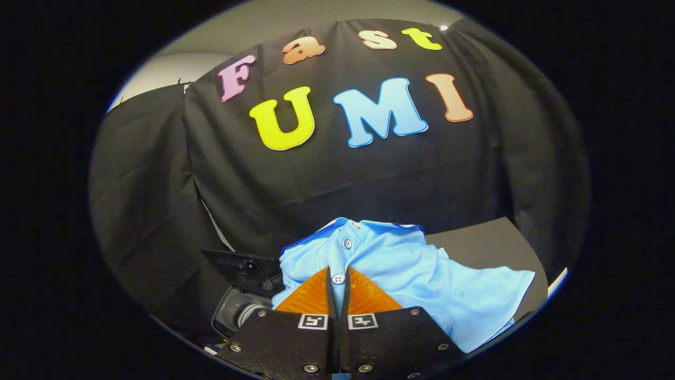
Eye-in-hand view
The actual distance between the spot at (266,127) and the spot at (281,230) is close to 62 cm.
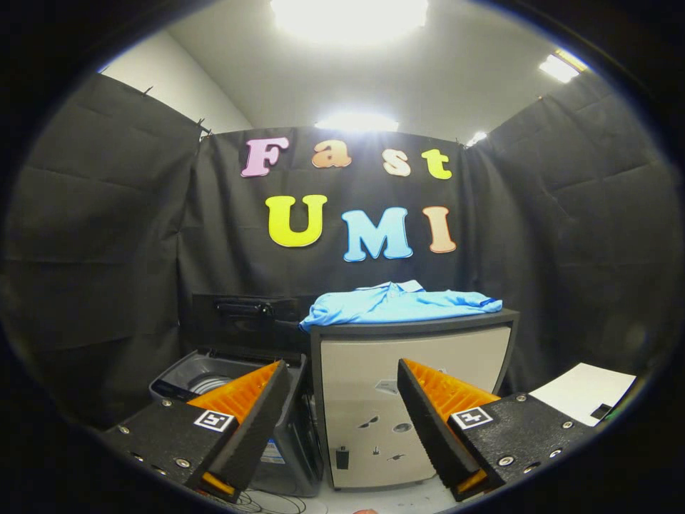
The actual distance between the spot at (499,190) and the washing machine at (227,371) is close to 149 cm.
